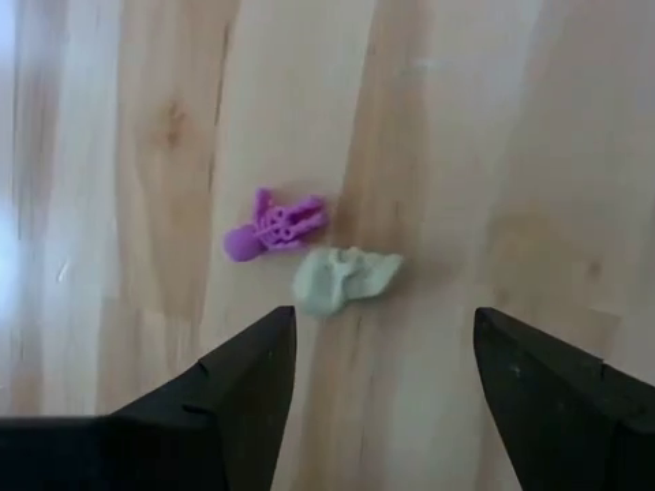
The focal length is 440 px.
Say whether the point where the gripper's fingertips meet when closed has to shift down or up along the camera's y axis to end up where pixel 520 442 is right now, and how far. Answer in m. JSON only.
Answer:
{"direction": "down", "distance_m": 0.017}

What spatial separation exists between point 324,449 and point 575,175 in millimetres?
125

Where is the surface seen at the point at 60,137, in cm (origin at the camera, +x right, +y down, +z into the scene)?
(-9.9, -4.0, 16.7)

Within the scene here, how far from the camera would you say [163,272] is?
0.166m

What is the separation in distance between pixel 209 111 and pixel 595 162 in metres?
0.121

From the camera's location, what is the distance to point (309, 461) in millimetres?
164

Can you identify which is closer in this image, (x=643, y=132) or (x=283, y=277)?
(x=643, y=132)

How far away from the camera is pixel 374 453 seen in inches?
6.16

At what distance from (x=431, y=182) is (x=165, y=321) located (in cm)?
11.0

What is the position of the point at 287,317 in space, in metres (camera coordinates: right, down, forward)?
(-0.009, 0.016, 0.099)

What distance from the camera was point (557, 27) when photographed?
0.390ft

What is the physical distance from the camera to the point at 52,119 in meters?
0.167

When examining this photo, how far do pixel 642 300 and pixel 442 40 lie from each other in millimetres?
96

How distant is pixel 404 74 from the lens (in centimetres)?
13.2

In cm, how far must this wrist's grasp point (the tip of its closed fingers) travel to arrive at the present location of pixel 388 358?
4.4

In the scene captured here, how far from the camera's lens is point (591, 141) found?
121 millimetres

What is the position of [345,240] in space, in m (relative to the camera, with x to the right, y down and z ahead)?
(0.006, -0.002, 0.145)

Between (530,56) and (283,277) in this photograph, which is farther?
(283,277)

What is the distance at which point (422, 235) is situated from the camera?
13.9 cm

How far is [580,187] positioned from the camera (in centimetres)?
12.4

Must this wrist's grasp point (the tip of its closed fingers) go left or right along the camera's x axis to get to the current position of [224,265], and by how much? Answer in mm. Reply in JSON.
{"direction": "left", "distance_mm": 51}

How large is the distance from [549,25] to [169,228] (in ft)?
0.449

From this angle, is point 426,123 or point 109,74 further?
point 109,74

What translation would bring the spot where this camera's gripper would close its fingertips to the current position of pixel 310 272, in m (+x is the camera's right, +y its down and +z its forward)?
(-0.020, -0.012, 0.027)

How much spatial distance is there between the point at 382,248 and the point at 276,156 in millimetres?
46
